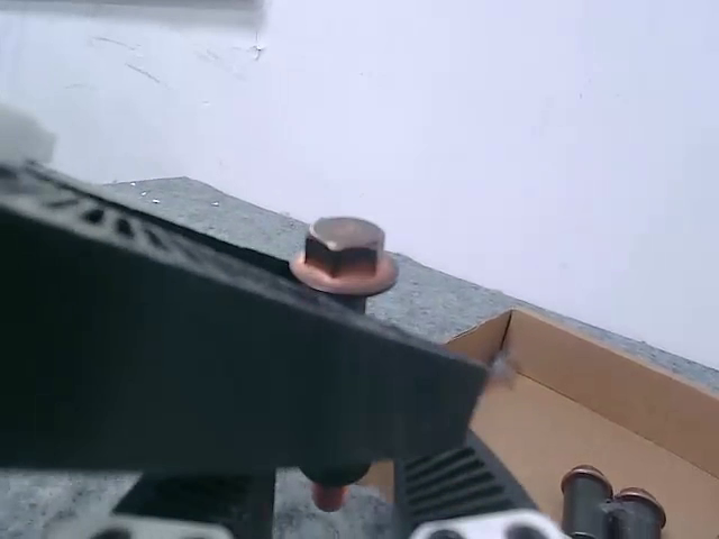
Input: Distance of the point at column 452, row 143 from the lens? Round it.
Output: 47 centimeters
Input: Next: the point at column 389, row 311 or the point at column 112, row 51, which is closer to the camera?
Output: the point at column 389, row 311
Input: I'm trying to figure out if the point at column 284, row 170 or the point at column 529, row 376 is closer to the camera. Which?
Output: the point at column 529, row 376
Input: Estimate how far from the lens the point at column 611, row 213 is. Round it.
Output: 41 centimeters
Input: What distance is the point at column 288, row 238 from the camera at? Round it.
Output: 54 centimeters
